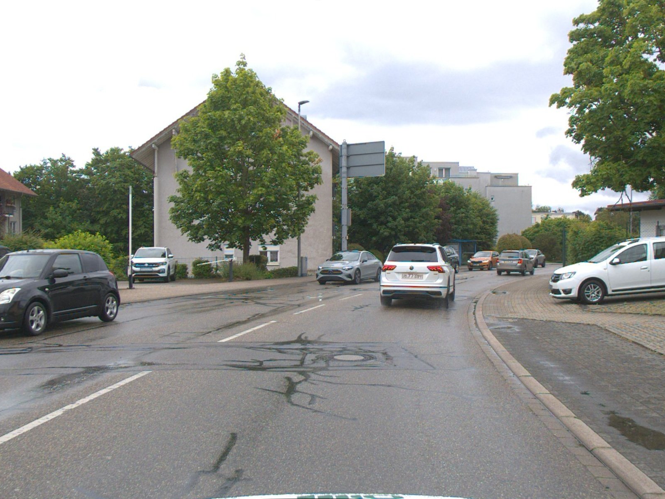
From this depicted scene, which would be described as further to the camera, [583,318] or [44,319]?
[583,318]

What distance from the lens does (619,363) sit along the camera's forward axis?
354 inches

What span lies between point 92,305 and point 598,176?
649 inches

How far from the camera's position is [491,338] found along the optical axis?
11648mm

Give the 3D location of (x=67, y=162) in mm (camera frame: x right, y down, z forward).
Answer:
(-30693, -9633, 77033)

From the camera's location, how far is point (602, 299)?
17.6 meters

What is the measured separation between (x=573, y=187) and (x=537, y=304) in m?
5.97

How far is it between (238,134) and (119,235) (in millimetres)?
46934

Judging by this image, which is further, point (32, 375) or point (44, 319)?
point (44, 319)

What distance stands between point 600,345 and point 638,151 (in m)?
14.5

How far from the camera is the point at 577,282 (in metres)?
17.5

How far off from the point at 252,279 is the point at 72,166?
54.0m

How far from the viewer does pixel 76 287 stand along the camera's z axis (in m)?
12.8

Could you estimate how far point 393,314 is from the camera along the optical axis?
627 inches

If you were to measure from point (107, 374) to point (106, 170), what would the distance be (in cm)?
7275

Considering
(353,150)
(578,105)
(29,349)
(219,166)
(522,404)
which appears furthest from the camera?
(353,150)

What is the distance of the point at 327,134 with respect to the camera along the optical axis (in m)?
44.5

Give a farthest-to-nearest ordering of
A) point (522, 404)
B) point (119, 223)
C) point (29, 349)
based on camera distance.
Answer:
point (119, 223), point (29, 349), point (522, 404)

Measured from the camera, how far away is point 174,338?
436 inches

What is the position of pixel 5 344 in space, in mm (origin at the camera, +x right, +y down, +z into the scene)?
(-5266, 1457, 10688)

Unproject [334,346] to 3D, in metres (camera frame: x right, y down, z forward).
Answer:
(0.03, 1.47, 10.66)

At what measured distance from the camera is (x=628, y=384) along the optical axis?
25.1 feet

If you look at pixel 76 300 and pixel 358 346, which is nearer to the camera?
pixel 358 346
